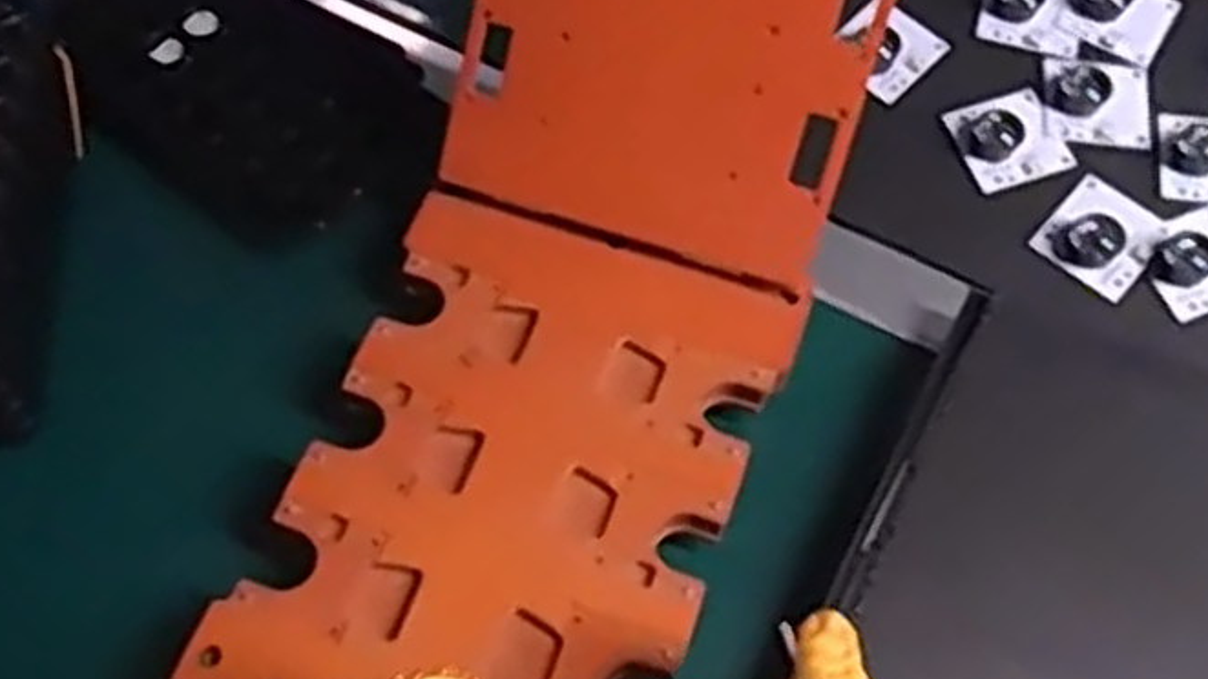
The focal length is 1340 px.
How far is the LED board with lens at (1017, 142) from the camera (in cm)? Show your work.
Edges: (943, 115), (1075, 167)
True size ≈ 6.8 cm
Size in the image = √((1075 − 943)² + (167 − 115)²) = 142 px
Depth = focal length × true size ÷ size in the image = 1340 × 6.8 ÷ 142 = 64.2 cm
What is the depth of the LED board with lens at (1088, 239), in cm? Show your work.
Edges: (1054, 209), (1145, 270)
True size ≈ 4.9 cm
Size in the image = √((1145 − 1054)² + (270 − 209)²) = 110 px
Depth = focal length × true size ÷ size in the image = 1340 × 4.9 ÷ 110 = 59.7 cm
